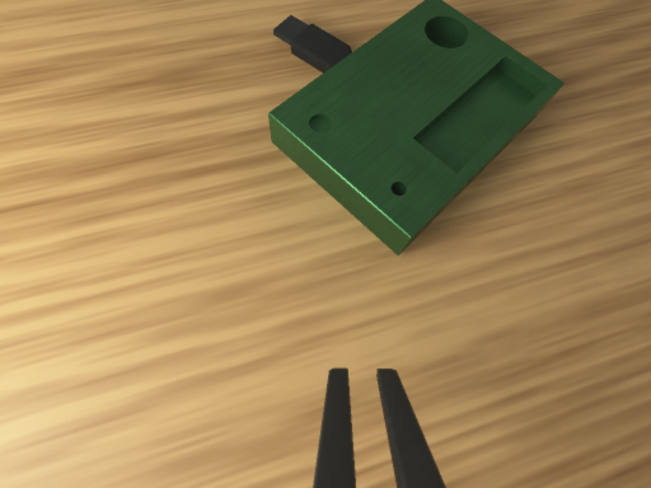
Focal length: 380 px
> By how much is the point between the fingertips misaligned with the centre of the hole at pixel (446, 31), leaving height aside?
~21.5 centimeters
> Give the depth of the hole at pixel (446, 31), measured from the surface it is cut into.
~1.5 centimeters
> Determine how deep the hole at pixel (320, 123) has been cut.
~0.3 centimeters
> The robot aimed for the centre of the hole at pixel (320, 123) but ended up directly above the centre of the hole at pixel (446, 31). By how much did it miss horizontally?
~10.9 centimeters
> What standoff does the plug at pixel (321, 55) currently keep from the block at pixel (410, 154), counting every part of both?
~0.8 centimeters
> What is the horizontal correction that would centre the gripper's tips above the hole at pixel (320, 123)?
~13.1 centimeters
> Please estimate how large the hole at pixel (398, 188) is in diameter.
~0.8 centimeters
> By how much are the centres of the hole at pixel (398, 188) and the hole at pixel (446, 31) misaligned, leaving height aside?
~12.0 centimeters
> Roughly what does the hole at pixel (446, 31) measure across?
~2.8 centimeters
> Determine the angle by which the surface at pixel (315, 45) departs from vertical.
~89°
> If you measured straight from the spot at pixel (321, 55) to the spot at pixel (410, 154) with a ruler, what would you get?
~9.9 centimeters
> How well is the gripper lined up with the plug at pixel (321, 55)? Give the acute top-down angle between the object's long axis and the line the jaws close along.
~37°
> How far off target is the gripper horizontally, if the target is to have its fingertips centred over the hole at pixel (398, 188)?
~9.4 centimeters
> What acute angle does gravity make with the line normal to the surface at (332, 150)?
~0°
